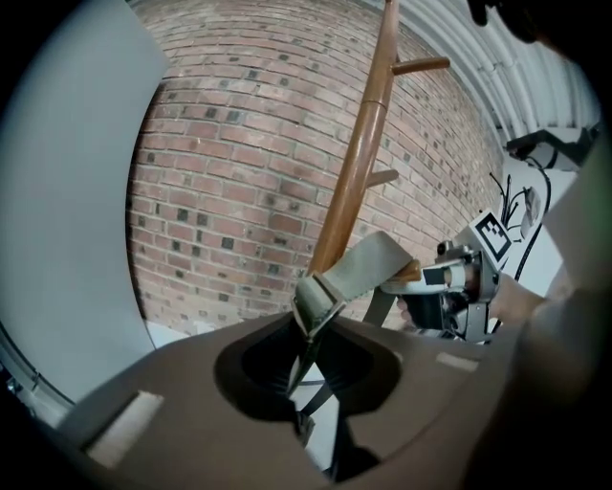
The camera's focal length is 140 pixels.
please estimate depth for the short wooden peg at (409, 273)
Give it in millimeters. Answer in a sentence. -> Measured from the camera, the short wooden peg at (409, 273) is 94 mm away.
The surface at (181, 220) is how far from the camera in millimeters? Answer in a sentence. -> The range from the camera to the surface at (181, 220) is 399 mm.
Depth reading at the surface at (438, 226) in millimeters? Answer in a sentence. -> The surface at (438, 226) appears at a camera distance of 615 mm.
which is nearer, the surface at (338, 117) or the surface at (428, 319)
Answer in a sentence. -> Between the surface at (338, 117) and the surface at (428, 319), the one more in the foreground is the surface at (428, 319).
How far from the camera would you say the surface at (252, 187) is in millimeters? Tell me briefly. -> The surface at (252, 187) is at a depth of 417 mm.
